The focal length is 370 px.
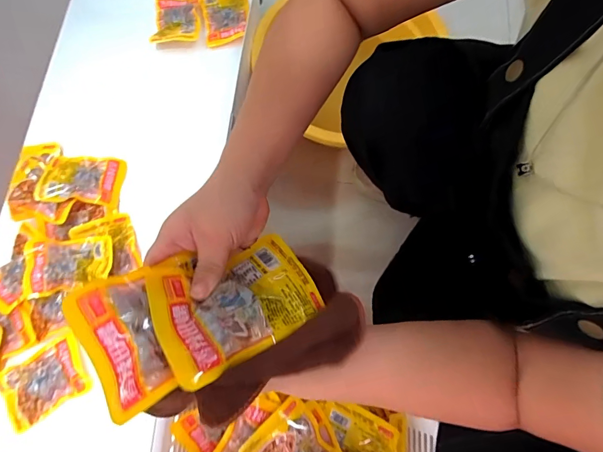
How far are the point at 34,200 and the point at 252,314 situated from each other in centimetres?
45.8

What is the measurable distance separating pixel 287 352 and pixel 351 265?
15.97 inches

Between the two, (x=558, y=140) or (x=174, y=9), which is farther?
(x=174, y=9)

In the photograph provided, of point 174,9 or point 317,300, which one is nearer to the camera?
point 317,300

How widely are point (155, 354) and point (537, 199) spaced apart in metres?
0.263

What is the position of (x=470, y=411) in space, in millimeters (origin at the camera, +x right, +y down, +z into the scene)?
(129, 142, 303)

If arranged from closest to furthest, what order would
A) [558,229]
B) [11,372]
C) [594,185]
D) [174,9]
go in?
[594,185] → [558,229] → [11,372] → [174,9]

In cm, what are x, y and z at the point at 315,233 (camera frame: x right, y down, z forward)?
(2.2, 1.2, 65.5)

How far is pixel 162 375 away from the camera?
0.234 metres

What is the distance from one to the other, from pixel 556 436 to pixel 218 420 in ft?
0.767

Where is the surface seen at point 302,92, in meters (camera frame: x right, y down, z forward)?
(0.000, -0.115, 0.317)

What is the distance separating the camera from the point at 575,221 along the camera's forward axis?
224 millimetres

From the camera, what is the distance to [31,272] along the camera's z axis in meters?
0.490

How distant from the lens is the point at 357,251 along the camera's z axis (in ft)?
2.157

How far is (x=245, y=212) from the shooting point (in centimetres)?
27.4

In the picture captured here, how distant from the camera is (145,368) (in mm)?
228

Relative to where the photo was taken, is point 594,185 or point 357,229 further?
point 357,229

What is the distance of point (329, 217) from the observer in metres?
0.672

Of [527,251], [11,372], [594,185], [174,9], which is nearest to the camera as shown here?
[594,185]

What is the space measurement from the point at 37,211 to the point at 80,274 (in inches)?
4.96

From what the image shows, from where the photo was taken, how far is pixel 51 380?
18.90 inches

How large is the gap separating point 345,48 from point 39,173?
1.622 feet

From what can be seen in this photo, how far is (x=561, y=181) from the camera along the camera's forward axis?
0.233 meters
